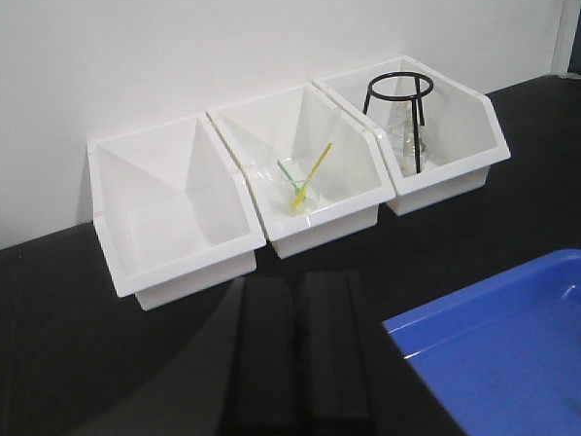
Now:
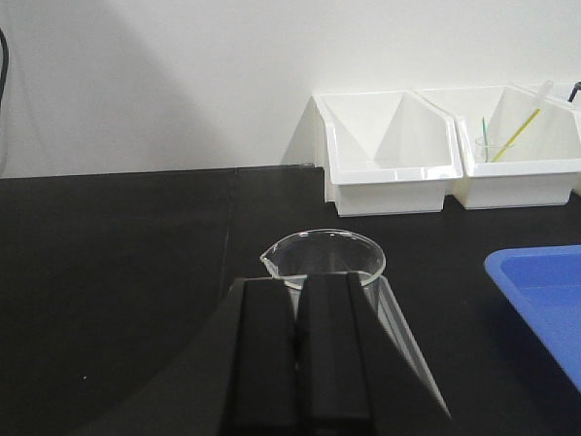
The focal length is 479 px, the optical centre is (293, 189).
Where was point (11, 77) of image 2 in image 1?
out of view
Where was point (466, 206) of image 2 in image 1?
[281, 256]
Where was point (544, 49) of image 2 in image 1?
[335, 37]
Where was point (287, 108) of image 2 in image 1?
[61, 165]
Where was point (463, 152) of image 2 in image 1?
[261, 215]
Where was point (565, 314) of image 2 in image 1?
hidden
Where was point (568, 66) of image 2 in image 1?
[363, 49]
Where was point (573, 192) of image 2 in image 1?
[382, 202]
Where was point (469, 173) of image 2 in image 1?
[271, 238]
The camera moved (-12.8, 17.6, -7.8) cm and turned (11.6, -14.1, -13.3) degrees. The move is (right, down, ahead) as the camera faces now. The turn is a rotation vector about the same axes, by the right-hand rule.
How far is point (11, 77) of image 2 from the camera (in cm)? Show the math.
In image 1: out of view, so can't triangulate
Depth by eye ≈ 70.2 cm
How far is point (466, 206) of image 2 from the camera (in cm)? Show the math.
In image 1: (281, 256)
Lens distortion: small
Corrected for the turn = (281, 256) rotated by (-11.6, 14.1, 13.3) degrees = (374, 371)
Shift in y = 371 - 206 = 165 px
Pixels from centre = 371 - 189 = 182 px
Depth = (focal length · move down - pixels from centre · move ahead) / shift = (479 · 17.6 - 182 · (-7.8)) / 165 = (8430.4 - (-1419.6)) / 165 = 9850 / 165 = 59.7 cm
